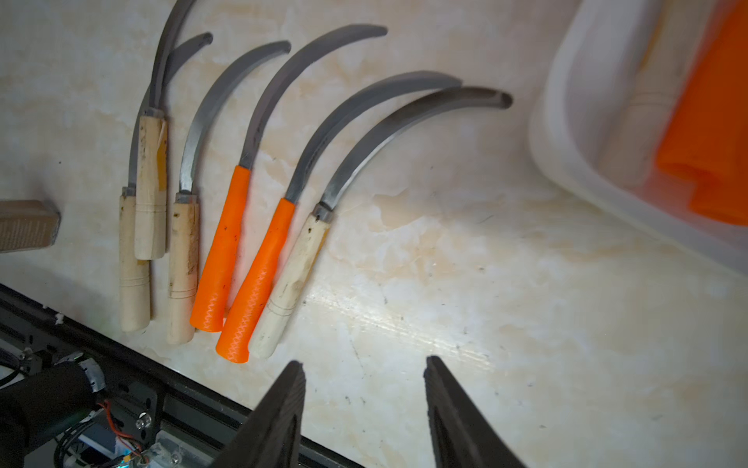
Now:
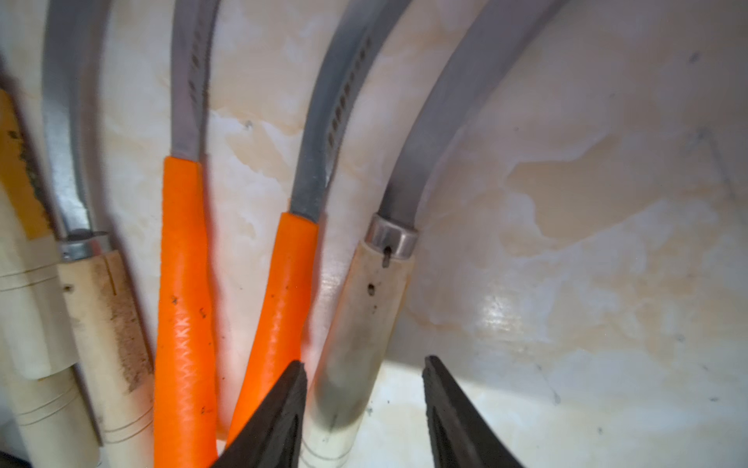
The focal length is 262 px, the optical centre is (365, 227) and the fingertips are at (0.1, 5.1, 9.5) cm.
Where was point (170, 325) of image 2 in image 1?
[219, 241]
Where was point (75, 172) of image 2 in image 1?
[192, 164]
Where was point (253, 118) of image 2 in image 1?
[277, 156]
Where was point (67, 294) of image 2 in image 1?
[174, 218]
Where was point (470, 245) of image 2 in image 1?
[356, 224]
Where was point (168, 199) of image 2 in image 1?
[232, 183]
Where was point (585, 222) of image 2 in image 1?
[398, 221]
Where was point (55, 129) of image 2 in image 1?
[190, 144]
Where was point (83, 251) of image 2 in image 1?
[186, 199]
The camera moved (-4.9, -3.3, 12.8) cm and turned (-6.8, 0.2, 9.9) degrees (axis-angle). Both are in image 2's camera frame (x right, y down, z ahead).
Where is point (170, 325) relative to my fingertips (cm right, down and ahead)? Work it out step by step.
In image 1: (219, 241)
Lens distortion: small
Corrected for the turn = (219, 241) rotated by (6.8, -0.2, -9.9) degrees = (220, 235)
Shift in y = 235 - 325 = -90 px
Pixels from centre = 235 - 227 = 8 px
Depth = (focal length · move down - pixels from centre · move ahead) / shift = (262 · (-3.3) - 8 · 12.8) / (-90) = (-864.6 - 102.4) / (-90) = -967 / (-90) = 10.7 cm
Right of the camera ≈ -8.0 cm
Down from the camera ≈ 3.8 cm
From the fingertips = (right, down, depth) - fingertips = (-8.0, 3.8, 10.7) - (0.1, 5.1, 9.5) = (-8.1, -1.3, 1.2) cm
If I closed now, would that point be between the fingertips? no
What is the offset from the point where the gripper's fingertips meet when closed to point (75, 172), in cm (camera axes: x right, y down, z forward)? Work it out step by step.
In image 1: (192, 164)
Lens distortion: small
Corrected for the turn = (192, 164) rotated by (6.8, -0.2, -9.9) degrees = (174, 162)
Shift in x = 174 - 75 = 99 px
Pixels from centre = 174 - 365 = -191 px
Depth = (focal length · move right - pixels from centre · move ahead) / shift = (262 · (-4.9) - (-191) · 12.8) / 99 = (-1283.8 - (-2444.8)) / 99 = 1161 / 99 = 11.7 cm
Right of the camera ≈ -13.0 cm
Down from the camera ≈ -2.3 cm
From the fingertips = (right, down, depth) - fingertips = (-13.0, -2.3, 11.7) - (0.1, 5.1, 9.5) = (-13.1, -7.4, 2.2) cm
If I closed now, would that point be between the fingertips? no
